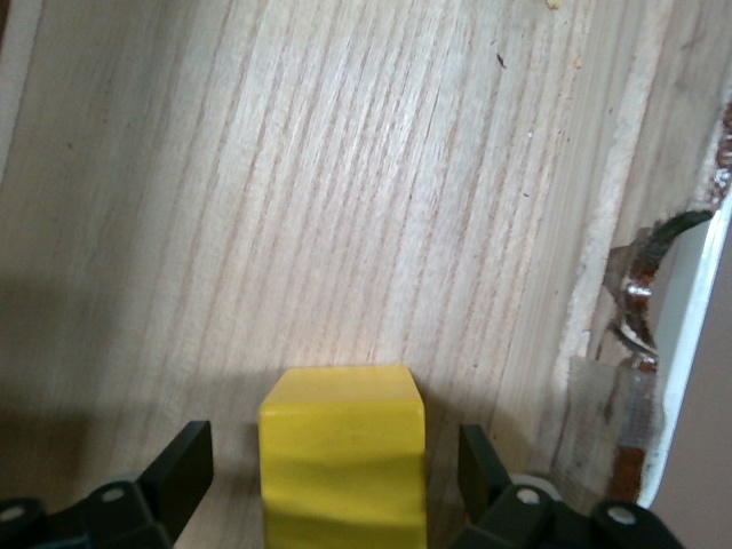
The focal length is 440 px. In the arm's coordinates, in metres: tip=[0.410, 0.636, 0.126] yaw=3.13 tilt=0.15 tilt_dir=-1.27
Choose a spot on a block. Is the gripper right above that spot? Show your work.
Block: at (342, 458)
Spot straight below the gripper: (339, 437)
Gap right in the picture ~ 0.003 m
Gap up in the picture ~ 0.003 m
Picture right, in the arm's axes = (cos(yaw), sin(yaw)) = (cos(3.13), sin(3.13)) = (-1.000, 0.012)
Picture up, in the arm's axes = (-sin(yaw), cos(yaw)) = (-0.012, -1.000)
Move = gap right * picture right + gap up * picture up = 0.003 * (-1.000, 0.012) + 0.003 * (-0.012, -1.000) = (-0.003, -0.003) m
New position = tip + move = (0.410, 0.636) + (-0.003, -0.003) = (0.407, 0.633) m
Distance to move = sqrt((-0.003)**2 + (-0.003)**2) = 0.004 m
Lined up (within 0.02 m)? 0.004 < 0.02, so yes
